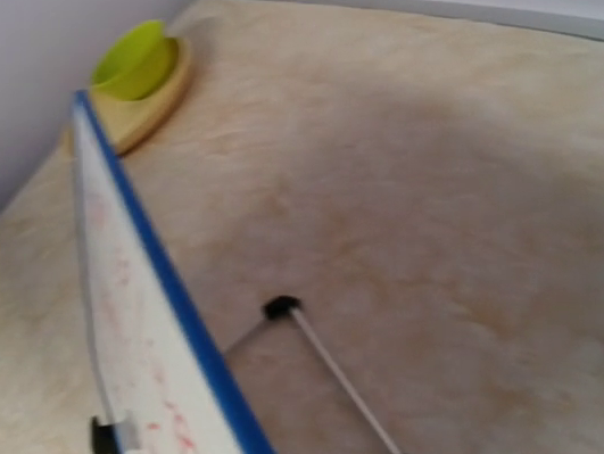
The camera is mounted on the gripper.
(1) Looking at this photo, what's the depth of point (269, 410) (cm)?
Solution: ~33.3 cm
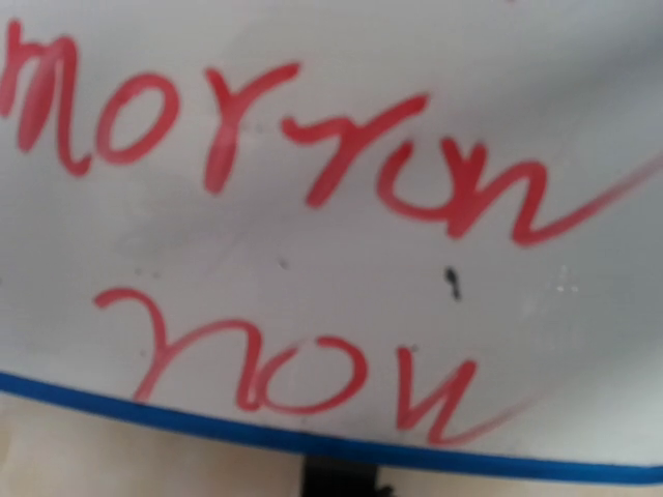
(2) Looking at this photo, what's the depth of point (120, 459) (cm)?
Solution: ~11.7 cm
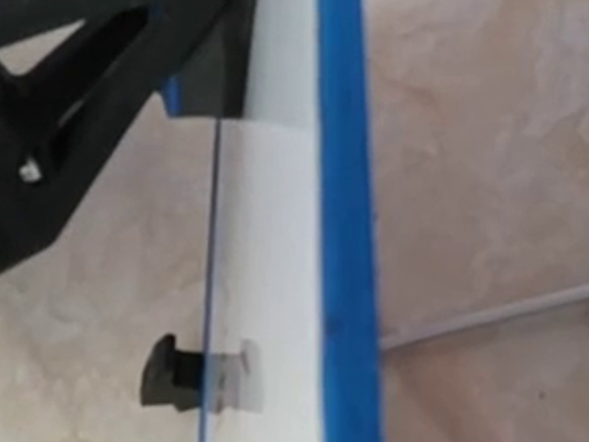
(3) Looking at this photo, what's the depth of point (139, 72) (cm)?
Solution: ~24.5 cm
